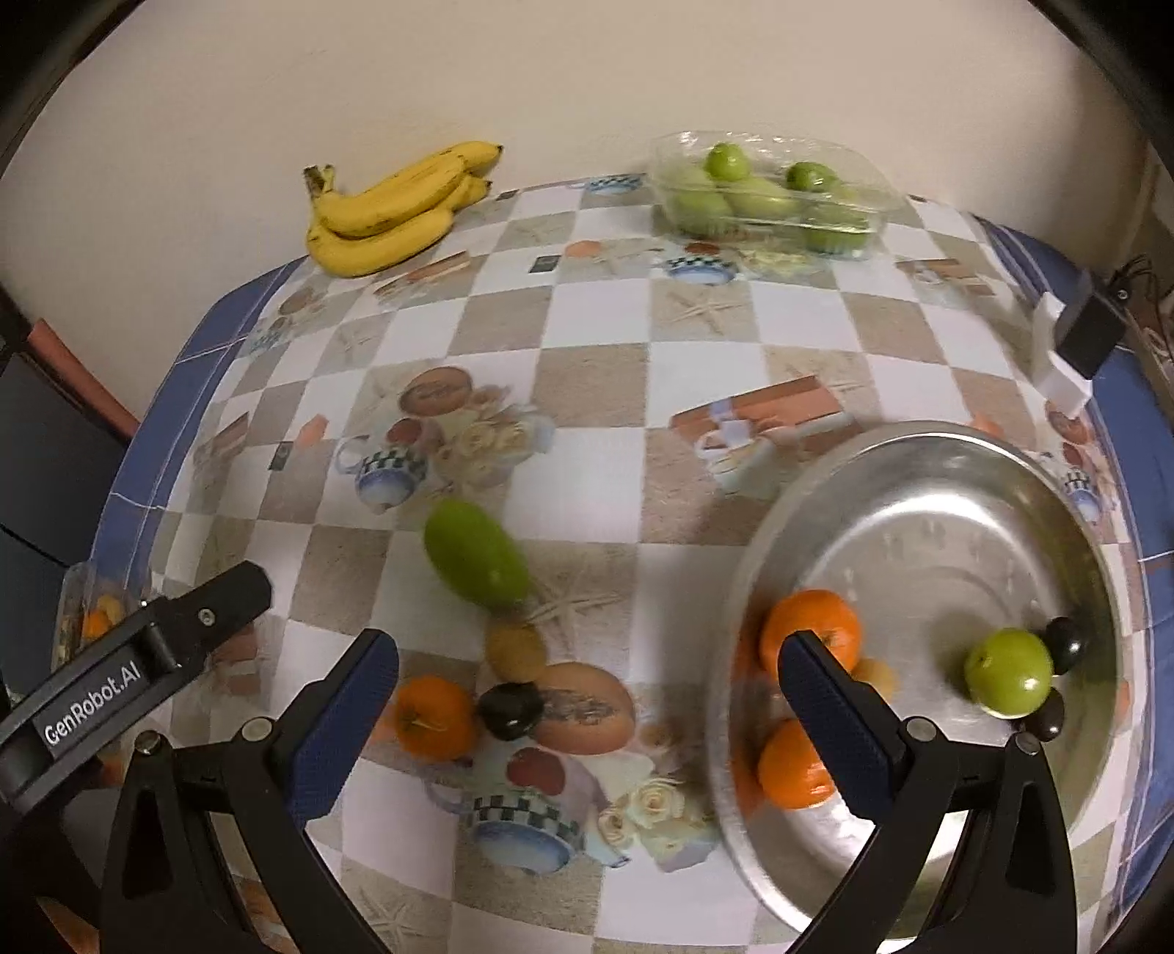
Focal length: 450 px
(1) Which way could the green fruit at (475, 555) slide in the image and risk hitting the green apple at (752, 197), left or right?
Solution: Right.
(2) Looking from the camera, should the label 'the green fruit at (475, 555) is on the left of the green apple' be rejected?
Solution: No.
